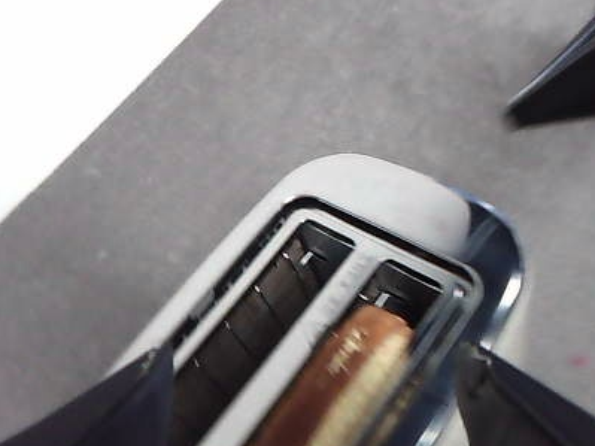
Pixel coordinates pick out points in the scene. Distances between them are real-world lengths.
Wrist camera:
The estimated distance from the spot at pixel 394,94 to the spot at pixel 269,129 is 5.1 inches.
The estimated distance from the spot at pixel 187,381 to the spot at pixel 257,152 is 13.6 inches.
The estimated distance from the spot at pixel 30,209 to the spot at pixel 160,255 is 6.8 inches.
